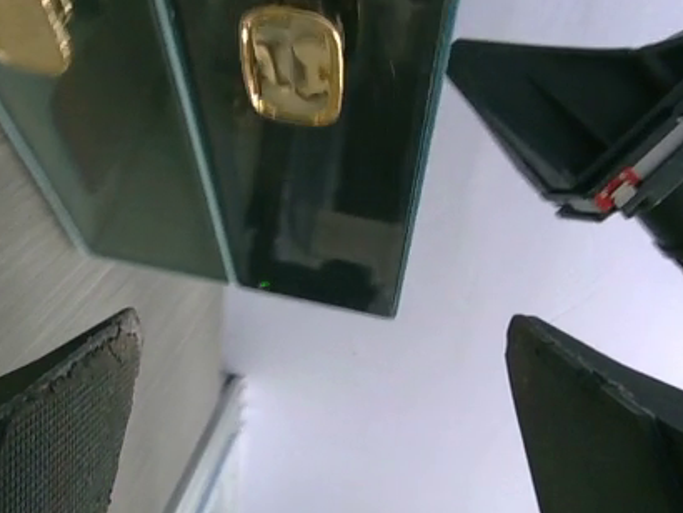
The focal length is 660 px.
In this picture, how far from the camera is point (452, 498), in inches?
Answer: 34 in.
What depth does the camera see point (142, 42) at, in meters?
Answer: Depth: 0.19 m.
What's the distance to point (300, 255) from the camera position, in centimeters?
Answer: Looks like 28 cm.
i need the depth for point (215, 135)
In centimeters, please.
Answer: 22 cm, roughly.
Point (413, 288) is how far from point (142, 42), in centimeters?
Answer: Roughly 54 cm.
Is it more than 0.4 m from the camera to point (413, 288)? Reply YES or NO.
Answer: YES
